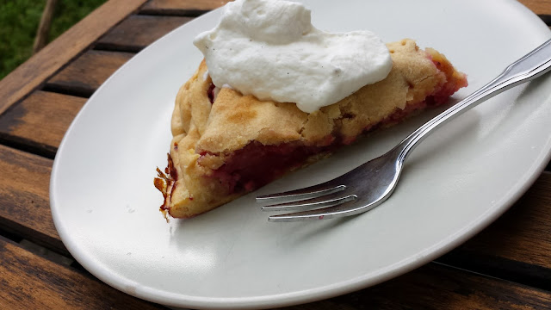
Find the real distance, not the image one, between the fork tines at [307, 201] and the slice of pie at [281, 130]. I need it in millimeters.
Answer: Somewhere around 33 millimeters.
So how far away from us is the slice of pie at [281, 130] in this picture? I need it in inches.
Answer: 12 inches from the camera.
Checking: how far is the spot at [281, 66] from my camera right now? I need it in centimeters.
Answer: The camera is 30 centimeters from the spot at [281, 66].
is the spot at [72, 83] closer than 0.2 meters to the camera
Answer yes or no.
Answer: no
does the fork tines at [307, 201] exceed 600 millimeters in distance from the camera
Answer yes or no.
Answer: no
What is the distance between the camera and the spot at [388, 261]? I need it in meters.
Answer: That's 0.25 meters.
